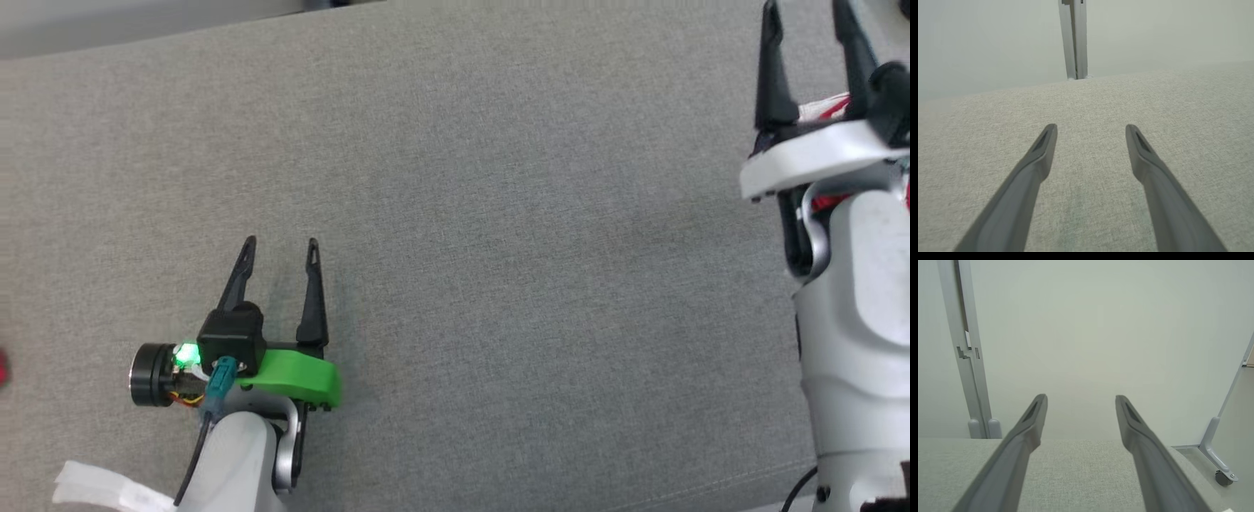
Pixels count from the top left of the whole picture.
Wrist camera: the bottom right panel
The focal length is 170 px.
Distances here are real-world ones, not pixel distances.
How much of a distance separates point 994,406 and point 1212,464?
3.340ft

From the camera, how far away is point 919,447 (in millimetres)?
306

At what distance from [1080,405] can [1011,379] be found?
10.16 inches

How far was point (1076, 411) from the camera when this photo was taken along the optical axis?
649 mm

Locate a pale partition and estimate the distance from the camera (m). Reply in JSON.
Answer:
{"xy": [1096, 330], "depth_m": 0.548}

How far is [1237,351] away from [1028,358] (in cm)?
75.6

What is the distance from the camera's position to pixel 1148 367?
0.628 m

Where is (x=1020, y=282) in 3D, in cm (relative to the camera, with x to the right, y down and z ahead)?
(-18.2, -29.1, 46.8)

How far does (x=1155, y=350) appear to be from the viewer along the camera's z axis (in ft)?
1.991

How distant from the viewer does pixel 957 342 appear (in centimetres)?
50.0

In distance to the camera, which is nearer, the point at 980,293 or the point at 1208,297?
the point at 980,293

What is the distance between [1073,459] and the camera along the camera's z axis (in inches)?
12.76

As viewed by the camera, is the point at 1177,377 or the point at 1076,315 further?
the point at 1177,377

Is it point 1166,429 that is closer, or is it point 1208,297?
point 1208,297

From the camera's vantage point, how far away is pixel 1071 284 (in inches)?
19.31

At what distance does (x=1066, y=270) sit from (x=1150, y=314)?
28.8cm

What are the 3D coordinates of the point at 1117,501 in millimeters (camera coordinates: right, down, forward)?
(46, 170, 254)

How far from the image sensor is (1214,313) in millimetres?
588
